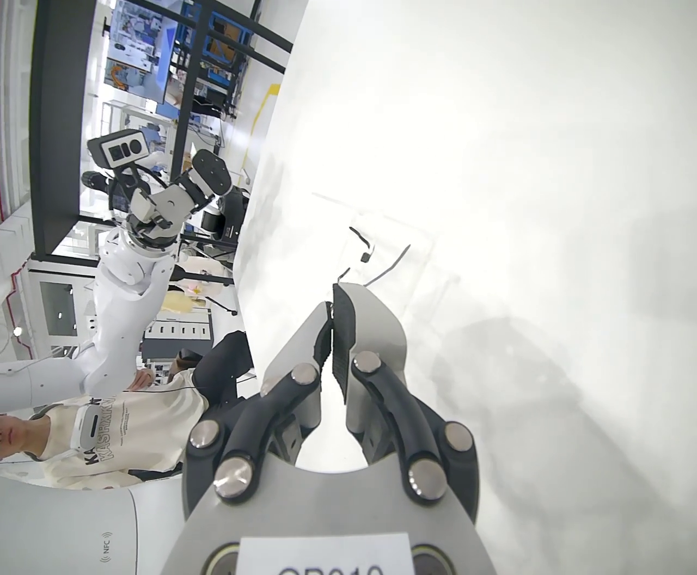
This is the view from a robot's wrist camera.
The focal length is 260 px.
Query: is the camera less than 50 inches away from the light shirt at pixel (109, 424)
Result: Yes
Query: Which is the more faraway one, the spot at (107, 257) or the spot at (568, 501)?
Result: spot at (107, 257)
Query: The spot at (152, 447) and the spot at (267, 20): which of them is farther from the lens?
Result: spot at (267, 20)
Query: checking depth order, the spot at (519, 348) or the spot at (219, 104) nearer the camera?
Result: spot at (519, 348)
Query: For this image, determine the depth of the spot at (140, 108). In inches, please. A rough figure will do.
Result: 117
Query: Based on this photo, what's the distance between the light shirt at pixel (109, 424) and the spot at (140, 108), in inches? A rough figure will do.
Result: 148
Query: Report the point-to-point distance between the spot at (519, 348) and the spot at (568, 501). In inches, please. A rough figure will do.
Result: 2
